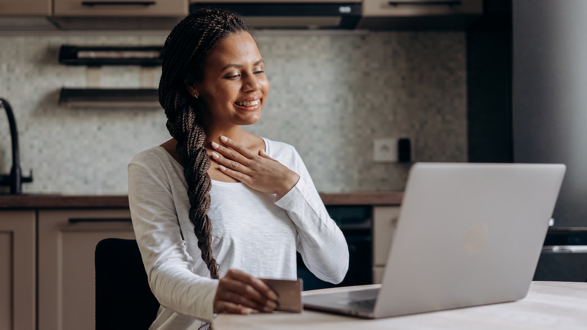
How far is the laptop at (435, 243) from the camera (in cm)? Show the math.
Endpoints: (304, 304), (564, 166)
True size: about 40.8 cm
Size in pixels = sqrt((564 - 304)^2 + (304 - 166)^2) = 294 px
Focal length: about 500 px
Depth = focal length * true size / size in pixels = 500 * 40.8 / 294 = 69.4 cm
